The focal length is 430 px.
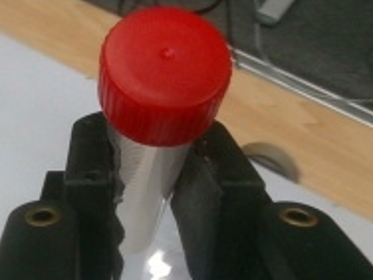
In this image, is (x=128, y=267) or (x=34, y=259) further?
(x=128, y=267)

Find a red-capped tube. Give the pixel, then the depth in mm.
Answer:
[161,114], 53 mm

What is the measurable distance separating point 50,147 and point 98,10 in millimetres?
183

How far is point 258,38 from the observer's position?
1343 millimetres

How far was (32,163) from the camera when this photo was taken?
0.29m

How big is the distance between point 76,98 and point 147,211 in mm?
254

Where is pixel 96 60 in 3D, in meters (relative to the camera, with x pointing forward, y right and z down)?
(0.383, -0.082, -0.072)

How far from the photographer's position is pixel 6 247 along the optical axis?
60 millimetres

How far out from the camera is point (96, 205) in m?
0.07

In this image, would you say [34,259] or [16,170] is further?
[16,170]

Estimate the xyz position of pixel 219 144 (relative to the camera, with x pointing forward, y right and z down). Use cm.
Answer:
(8.8, 0.6, 0.1)

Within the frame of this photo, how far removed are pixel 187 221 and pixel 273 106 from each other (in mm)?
302

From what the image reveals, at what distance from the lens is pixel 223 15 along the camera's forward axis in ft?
4.54

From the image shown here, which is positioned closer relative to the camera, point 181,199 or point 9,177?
point 181,199

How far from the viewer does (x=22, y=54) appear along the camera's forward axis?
0.35 metres

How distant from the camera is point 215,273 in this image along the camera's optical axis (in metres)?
0.08

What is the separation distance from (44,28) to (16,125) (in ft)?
0.44

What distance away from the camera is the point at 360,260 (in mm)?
67
